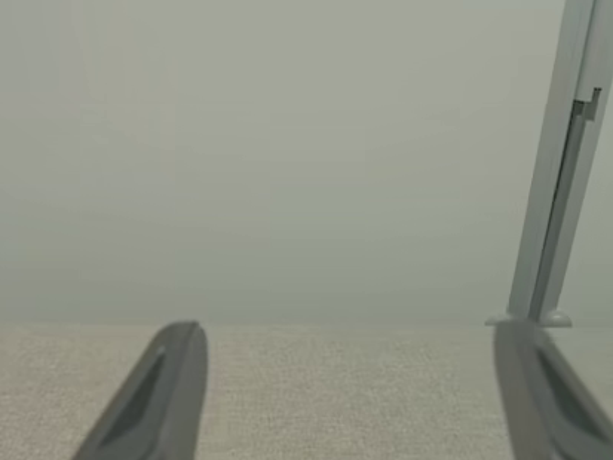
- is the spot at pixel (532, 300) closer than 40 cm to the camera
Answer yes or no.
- No.
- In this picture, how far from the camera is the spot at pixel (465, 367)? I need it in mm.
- Approx. 453 mm.
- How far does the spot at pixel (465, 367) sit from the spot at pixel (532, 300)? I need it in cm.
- Approx. 40.8 cm.
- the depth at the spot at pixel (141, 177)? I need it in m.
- Approx. 0.736 m.
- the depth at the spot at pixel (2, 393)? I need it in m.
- Approx. 0.404 m.
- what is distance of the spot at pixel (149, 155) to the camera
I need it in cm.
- Approx. 73.0 cm.
